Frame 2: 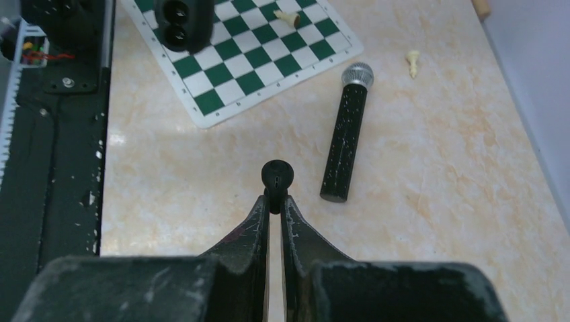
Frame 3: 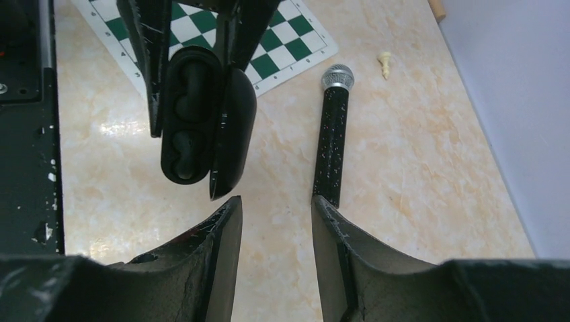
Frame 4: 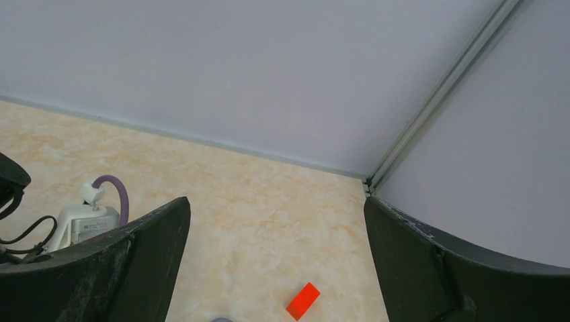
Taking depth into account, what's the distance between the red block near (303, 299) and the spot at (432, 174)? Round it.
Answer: about 35 centimetres
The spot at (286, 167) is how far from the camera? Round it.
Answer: about 67 centimetres
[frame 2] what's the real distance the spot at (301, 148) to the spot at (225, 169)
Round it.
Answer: about 12 centimetres
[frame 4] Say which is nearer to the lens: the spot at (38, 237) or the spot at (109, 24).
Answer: the spot at (38, 237)
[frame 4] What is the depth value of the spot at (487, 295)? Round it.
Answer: about 6 centimetres
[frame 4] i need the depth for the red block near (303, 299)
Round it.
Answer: about 44 centimetres
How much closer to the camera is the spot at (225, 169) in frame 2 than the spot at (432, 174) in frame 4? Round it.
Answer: 16 centimetres
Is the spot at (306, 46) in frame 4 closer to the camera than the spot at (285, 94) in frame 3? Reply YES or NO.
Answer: NO
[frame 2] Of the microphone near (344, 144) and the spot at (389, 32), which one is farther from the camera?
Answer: the spot at (389, 32)
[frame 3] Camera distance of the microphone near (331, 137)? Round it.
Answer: about 42 centimetres
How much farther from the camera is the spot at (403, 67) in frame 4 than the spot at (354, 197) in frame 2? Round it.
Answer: 12 centimetres
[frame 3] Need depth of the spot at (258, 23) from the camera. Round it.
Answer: about 13 centimetres
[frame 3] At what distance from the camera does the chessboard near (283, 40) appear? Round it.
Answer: about 49 centimetres
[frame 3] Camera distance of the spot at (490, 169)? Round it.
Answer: about 55 centimetres
